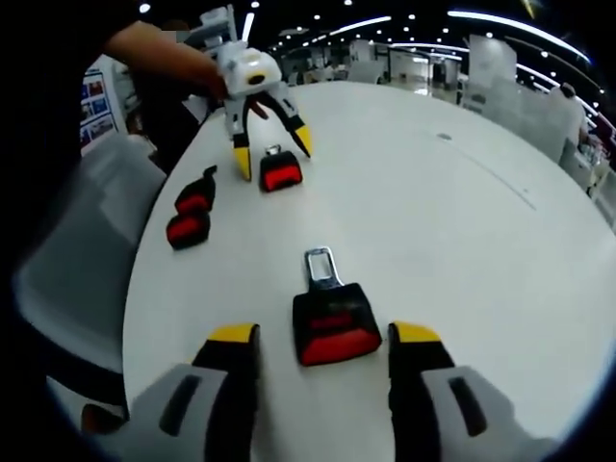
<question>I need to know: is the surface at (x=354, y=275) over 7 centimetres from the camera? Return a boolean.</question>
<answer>True</answer>
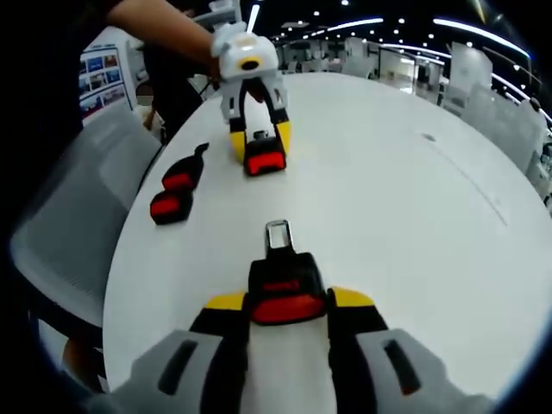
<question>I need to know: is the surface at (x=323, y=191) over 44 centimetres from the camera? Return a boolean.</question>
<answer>False</answer>
